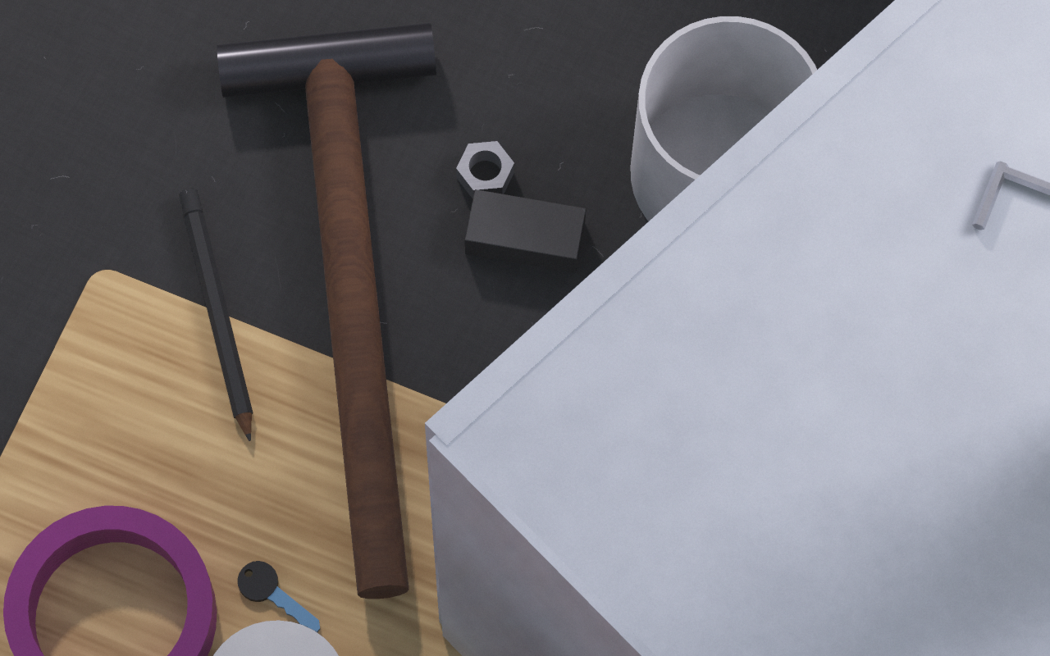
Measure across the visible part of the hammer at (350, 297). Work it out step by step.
Actual size ≈ 29.5 cm
Opposite edges: (323, 33), (382, 598)
Apparent size = √((382 − 323)² + (598 − 33)²) = 568 px
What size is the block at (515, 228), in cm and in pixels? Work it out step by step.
Actual size ≈ 5.7 cm
Opposite edges: (468, 221), (581, 240)
Apparent size = √((581 − 468)² + (240 − 221)²) = 115 px
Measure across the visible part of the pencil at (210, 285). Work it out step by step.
Actual size ≈ 13.6 cm
Opposite edges: (187, 189), (249, 440)
Apparent size = √((249 − 187)² + (440 − 189)²) = 259 px
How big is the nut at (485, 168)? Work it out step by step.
Actual size ≈ 3.0 cm
Opposite edges: (456, 172), (514, 166)
Apparent size = √((514 − 456)² + (172 − 166)²) = 58 px
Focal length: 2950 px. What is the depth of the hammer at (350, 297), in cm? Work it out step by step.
Distance = focal length × actual size ÷ apparent size = 2950 × 29.5 ÷ 568 = 153.2 cm
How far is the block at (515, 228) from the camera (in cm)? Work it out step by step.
Distance = focal length × actual size ÷ apparent size = 2950 × 5.7 ÷ 115 = 146.2 cm
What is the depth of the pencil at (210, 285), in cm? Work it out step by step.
Distance = focal length × actual size ÷ apparent size = 2950 × 13.6 ÷ 259 = 154.9 cm
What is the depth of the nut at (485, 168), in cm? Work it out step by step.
Distance = focal length × actual size ÷ apparent size = 2950 × 3.0 ÷ 58 = 152.6 cm
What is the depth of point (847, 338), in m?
1.143
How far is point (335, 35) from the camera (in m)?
1.508
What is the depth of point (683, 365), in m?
1.138
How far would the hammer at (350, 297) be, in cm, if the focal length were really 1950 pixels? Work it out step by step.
Distance = focal length × actual size ÷ apparent size = 1950 × 29.5 ÷ 568 = 101.3 cm
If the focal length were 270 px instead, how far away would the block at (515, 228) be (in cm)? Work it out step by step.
Distance = focal length × actual size ÷ apparent size = 270 × 5.7 ÷ 115 = 13.4 cm
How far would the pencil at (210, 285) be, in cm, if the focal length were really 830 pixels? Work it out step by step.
Distance = focal length × actual size ÷ apparent size = 830 × 13.6 ÷ 259 = 43.6 cm
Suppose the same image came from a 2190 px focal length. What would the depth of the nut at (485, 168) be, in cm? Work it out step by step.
Distance = focal length × actual size ÷ apparent size = 2190 × 3.0 ÷ 58 = 113.3 cm
